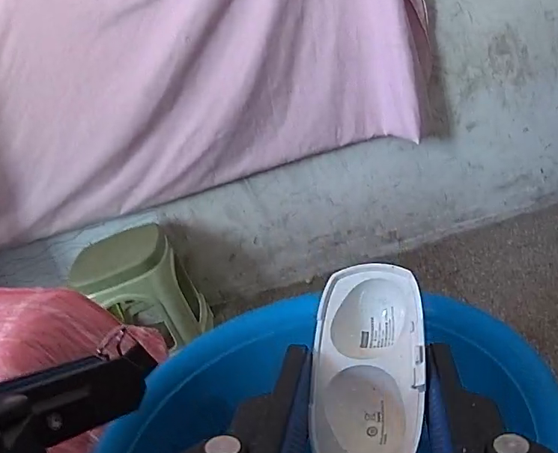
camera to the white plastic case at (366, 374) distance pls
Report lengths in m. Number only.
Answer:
0.100
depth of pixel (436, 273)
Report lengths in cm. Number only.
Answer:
108.3
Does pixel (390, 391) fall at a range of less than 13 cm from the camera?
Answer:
Yes
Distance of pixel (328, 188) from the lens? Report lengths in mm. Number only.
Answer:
1125
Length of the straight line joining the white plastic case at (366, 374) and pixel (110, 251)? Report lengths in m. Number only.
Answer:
0.956
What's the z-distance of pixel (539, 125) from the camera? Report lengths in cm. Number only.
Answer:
110.3
